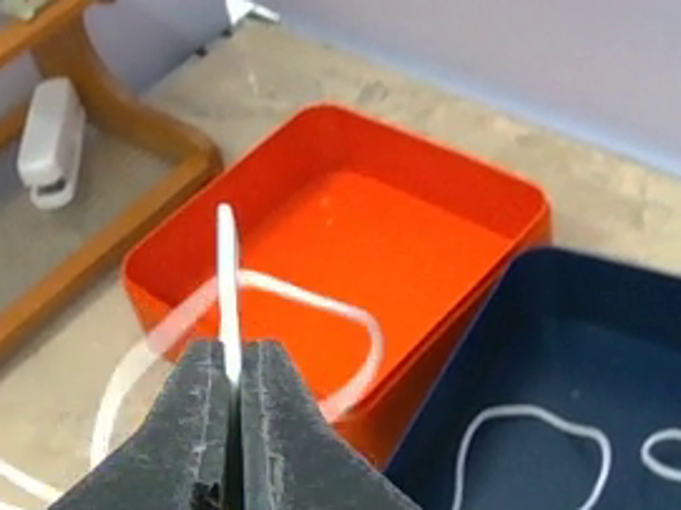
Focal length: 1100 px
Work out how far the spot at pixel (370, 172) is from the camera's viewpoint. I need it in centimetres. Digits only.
71.3
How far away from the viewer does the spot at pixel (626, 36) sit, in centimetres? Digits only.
64.8
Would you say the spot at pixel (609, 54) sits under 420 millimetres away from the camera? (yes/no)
no
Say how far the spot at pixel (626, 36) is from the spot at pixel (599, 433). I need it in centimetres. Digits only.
23.7
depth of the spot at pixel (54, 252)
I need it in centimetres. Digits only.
71.9
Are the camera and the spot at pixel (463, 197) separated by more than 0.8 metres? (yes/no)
no
